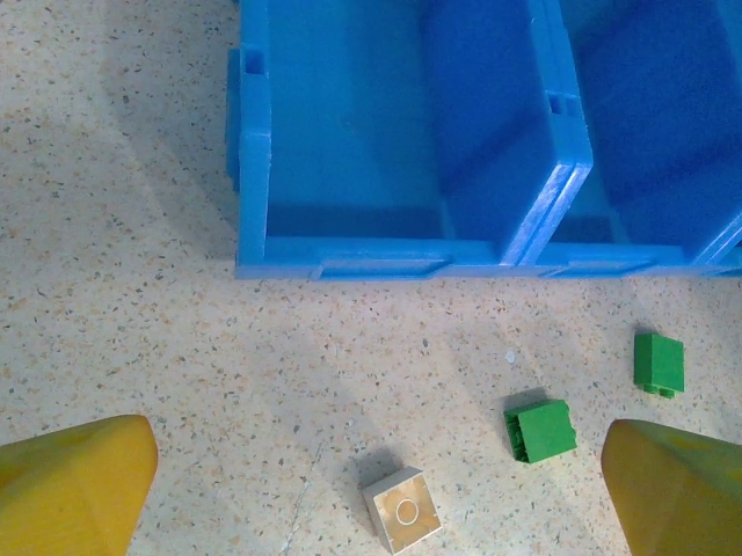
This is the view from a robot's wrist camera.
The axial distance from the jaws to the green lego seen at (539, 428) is 14 cm.
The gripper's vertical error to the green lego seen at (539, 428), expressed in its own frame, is 14 cm down.
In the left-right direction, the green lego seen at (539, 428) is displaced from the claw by 10 cm right.
